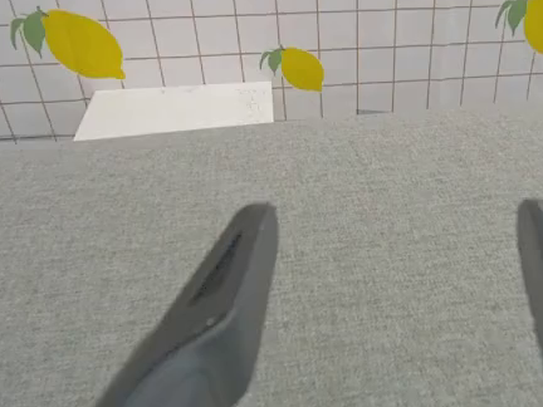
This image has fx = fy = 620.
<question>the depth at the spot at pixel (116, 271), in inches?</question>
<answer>8.3 inches or so.</answer>
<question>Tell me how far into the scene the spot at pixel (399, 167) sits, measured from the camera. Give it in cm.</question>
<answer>25.1 centimeters from the camera.</answer>
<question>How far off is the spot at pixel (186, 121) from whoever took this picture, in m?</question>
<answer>Its depth is about 0.748 meters.</answer>
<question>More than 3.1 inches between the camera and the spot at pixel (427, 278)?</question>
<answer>Yep.</answer>
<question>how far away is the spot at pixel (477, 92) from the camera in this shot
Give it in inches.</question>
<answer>Approximately 32.3 inches.</answer>
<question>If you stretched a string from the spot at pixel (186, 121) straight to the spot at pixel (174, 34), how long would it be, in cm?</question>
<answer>I'd say 11.0 centimeters.</answer>
